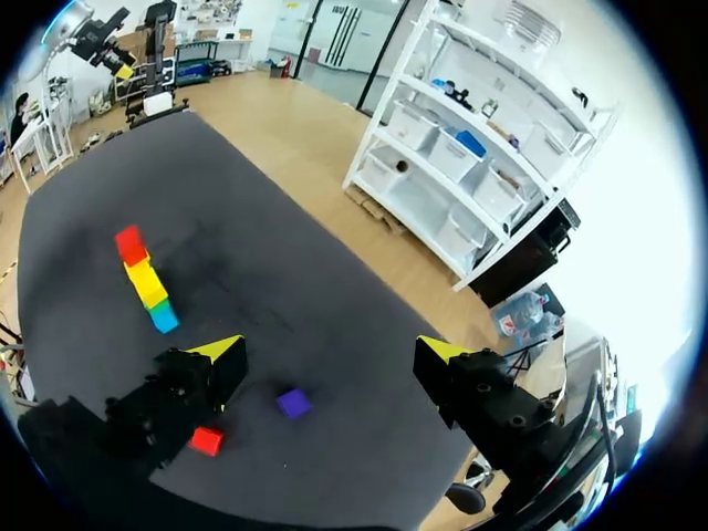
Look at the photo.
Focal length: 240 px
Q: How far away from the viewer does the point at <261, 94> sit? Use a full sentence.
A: Seen from the camera, the point at <261, 94> lies at a depth of 2.31 m.
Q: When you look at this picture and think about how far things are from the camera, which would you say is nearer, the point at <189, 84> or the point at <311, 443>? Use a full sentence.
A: Of the point at <189, 84> and the point at <311, 443>, the camera is closer to the point at <311, 443>.
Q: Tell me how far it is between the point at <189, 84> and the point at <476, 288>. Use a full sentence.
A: Going straight from the point at <189, 84> to the point at <476, 288> covers 3.97 m.
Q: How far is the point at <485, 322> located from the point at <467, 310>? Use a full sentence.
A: From the point at <485, 322> to the point at <467, 310> it is 0.20 m.
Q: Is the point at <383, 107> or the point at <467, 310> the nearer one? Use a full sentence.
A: Between the point at <383, 107> and the point at <467, 310>, the one that comes first in depth is the point at <383, 107>.
